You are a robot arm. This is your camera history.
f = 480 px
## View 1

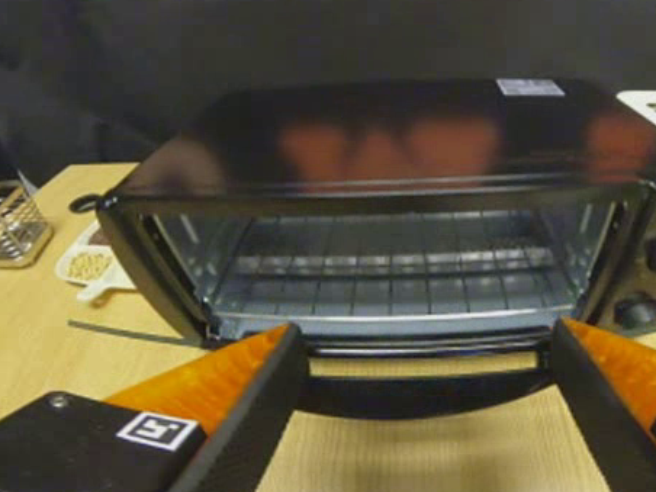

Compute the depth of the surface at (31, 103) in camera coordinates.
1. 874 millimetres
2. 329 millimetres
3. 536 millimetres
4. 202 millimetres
1
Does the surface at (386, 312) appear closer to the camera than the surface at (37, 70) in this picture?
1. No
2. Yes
2
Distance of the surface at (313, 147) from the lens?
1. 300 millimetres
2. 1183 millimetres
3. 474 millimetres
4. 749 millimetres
1
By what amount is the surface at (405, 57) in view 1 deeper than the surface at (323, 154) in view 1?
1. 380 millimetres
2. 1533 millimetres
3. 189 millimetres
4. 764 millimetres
1
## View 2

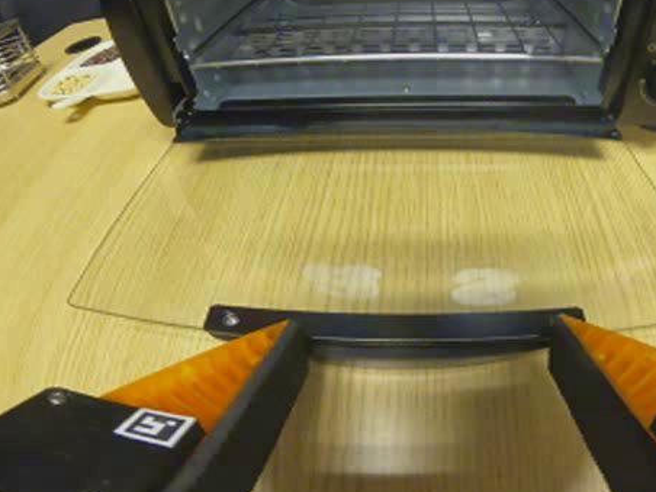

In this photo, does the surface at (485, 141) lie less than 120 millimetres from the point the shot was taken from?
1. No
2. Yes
1
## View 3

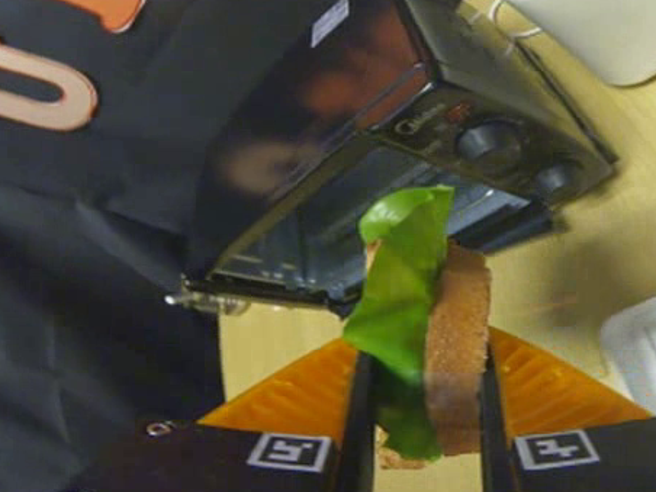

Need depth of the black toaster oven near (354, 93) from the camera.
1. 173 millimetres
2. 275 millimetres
2
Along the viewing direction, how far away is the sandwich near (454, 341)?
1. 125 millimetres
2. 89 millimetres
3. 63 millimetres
1
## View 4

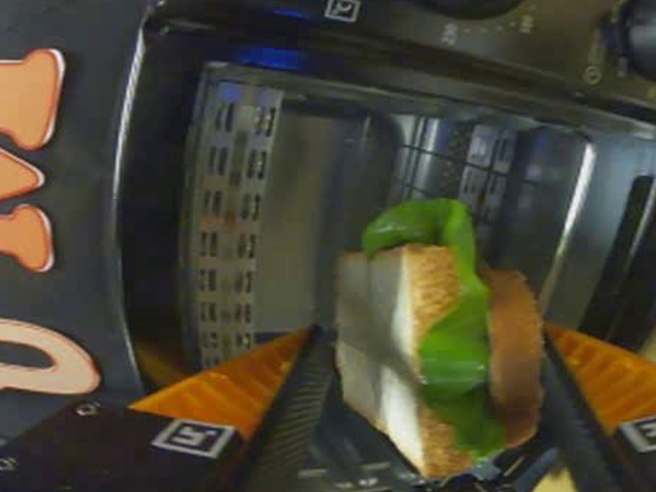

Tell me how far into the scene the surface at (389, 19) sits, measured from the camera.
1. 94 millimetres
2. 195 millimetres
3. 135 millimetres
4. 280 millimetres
1
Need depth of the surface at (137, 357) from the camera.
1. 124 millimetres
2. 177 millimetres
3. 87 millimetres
1
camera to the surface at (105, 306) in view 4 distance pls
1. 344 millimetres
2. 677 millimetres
2
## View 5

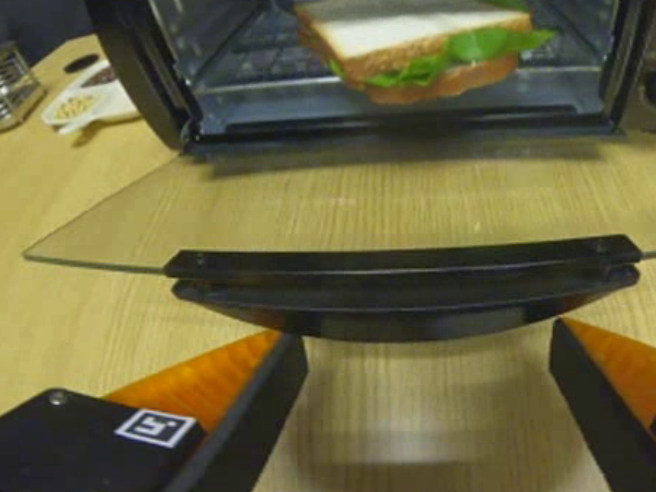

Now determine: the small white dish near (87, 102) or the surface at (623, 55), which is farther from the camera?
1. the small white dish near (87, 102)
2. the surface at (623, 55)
1
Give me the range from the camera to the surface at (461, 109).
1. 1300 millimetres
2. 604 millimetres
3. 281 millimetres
3
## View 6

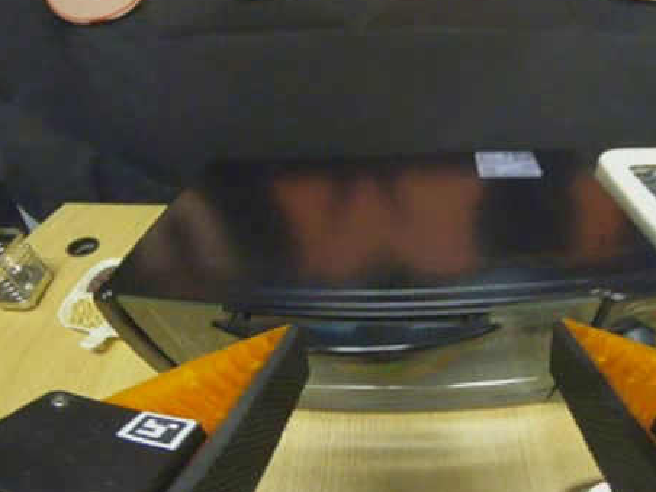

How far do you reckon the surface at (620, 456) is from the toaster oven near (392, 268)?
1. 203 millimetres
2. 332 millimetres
1
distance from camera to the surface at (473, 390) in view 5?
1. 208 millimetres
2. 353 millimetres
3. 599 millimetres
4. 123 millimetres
1
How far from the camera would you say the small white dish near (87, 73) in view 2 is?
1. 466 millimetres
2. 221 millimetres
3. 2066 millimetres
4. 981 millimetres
1
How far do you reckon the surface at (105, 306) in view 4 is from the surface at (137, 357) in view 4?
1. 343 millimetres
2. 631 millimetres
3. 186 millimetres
2
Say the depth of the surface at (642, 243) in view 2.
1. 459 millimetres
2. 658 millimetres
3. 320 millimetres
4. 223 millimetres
4
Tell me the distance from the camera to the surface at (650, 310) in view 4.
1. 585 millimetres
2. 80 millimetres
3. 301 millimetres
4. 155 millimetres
4
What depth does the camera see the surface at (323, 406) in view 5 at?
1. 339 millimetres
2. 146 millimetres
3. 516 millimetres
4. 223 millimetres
4
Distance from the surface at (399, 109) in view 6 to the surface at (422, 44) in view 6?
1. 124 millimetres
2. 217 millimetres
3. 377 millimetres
1
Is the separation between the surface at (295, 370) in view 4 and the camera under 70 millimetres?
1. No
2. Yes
1
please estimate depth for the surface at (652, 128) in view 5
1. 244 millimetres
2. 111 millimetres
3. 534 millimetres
1
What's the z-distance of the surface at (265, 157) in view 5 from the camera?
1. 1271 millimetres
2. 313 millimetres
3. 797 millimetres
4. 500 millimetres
2
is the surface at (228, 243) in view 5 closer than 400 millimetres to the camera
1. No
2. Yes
2
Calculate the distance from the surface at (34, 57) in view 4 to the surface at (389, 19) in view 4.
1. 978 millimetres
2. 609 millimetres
2
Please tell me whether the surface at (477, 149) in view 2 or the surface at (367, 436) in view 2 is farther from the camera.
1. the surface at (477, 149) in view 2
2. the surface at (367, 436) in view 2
1
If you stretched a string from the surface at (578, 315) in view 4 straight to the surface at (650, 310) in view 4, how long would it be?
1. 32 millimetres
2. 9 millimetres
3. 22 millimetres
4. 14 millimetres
1
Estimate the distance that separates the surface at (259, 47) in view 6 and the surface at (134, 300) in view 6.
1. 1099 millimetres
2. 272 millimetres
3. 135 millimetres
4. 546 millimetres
4
